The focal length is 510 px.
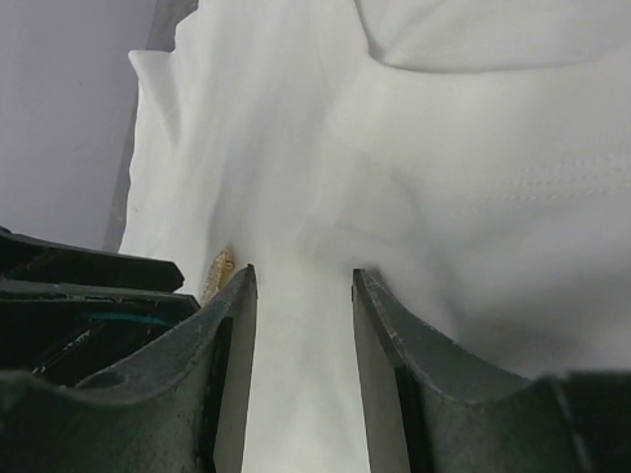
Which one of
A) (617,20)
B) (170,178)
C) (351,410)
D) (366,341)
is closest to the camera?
(617,20)

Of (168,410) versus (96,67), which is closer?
(168,410)

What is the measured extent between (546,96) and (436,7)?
0.049 metres

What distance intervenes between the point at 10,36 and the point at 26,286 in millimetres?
434

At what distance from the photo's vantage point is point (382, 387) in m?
0.095

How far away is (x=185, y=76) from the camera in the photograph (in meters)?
0.337

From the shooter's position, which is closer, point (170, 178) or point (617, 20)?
point (617, 20)

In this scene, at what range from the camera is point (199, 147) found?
0.296m

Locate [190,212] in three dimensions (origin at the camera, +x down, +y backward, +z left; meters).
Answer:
(-0.014, -0.295, 0.073)

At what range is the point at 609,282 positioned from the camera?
3.53 inches

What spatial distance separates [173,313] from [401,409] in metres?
0.133

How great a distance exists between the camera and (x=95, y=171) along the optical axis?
1.882 feet

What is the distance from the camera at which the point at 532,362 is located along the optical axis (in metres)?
0.103

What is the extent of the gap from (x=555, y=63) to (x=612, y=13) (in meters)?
0.013

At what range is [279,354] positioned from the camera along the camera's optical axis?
19.1cm

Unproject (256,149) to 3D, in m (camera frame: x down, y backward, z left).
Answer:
(-0.040, -0.229, 0.027)

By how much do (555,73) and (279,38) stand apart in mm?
145

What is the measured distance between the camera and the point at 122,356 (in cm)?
18.5

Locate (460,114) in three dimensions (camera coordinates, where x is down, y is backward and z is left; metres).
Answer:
(-0.031, -0.125, -0.036)

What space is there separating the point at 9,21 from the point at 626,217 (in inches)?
22.51

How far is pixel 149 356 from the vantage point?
8.6cm

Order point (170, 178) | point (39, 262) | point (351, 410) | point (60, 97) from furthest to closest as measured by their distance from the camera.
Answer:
point (60, 97) > point (170, 178) > point (39, 262) > point (351, 410)
